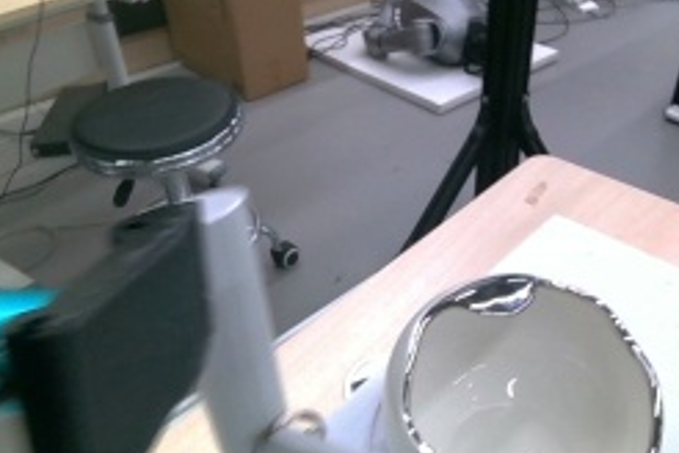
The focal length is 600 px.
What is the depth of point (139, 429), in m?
0.071
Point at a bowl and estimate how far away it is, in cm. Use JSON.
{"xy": [520, 377], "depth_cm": 34.1}
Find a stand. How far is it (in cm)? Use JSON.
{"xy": [503, 136], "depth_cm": 142.5}
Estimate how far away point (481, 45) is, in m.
2.247
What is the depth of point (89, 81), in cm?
222.3
